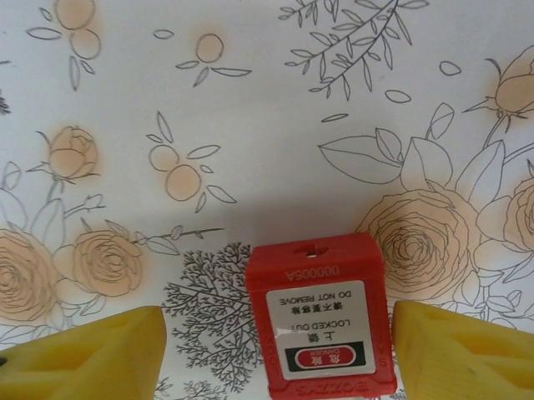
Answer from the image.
**Question:** What's the lateral misalignment of the red lock located at (318,291) relative to the jaws (centimeters)?
**Answer:** 1.2 centimetres right

**Question:** Based on the wrist camera, what up or down move of the end effector aligns it with the red lock located at (318,291) (centimeters)?
**Answer:** 1.0 centimetres up

